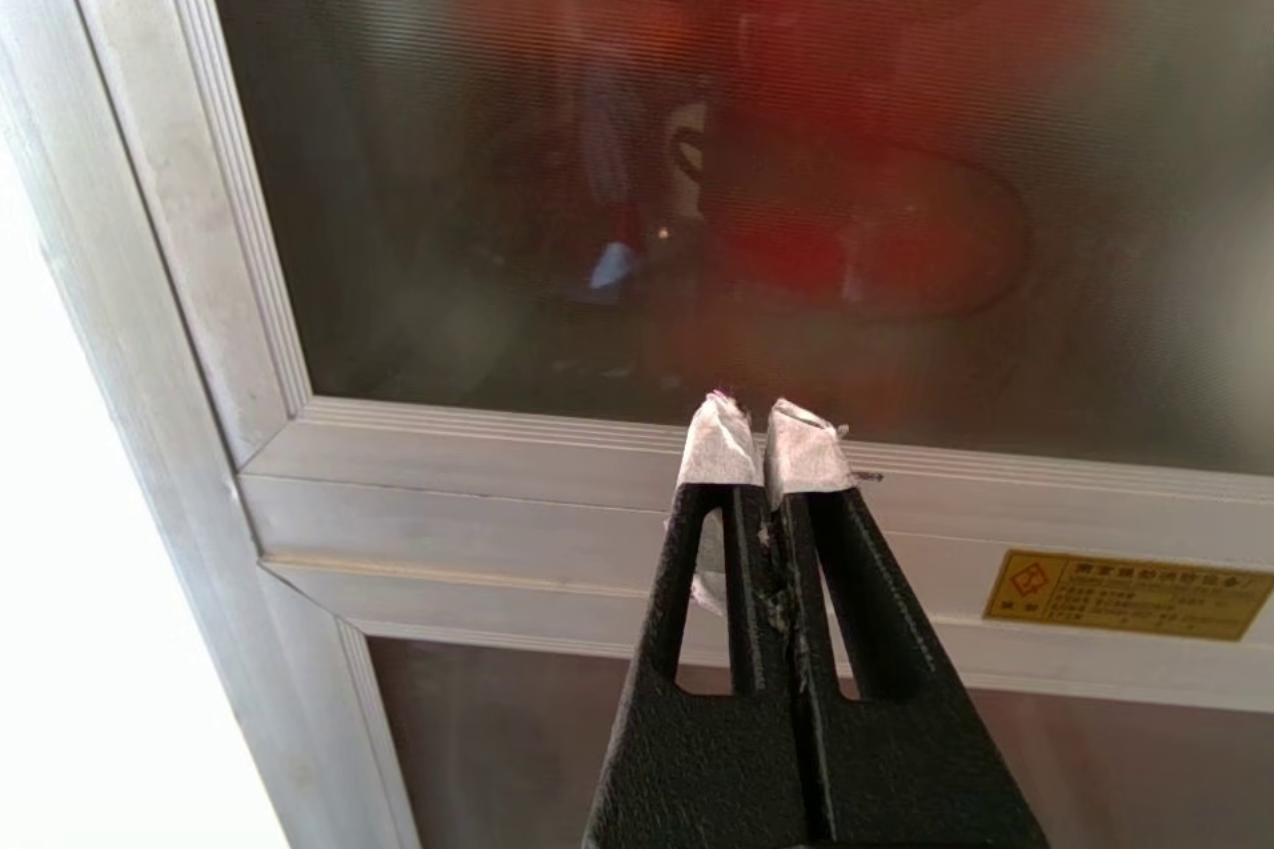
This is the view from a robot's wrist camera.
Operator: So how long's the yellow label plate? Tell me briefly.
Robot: Measured end to end, the yellow label plate is approximately 9.1 centimeters.
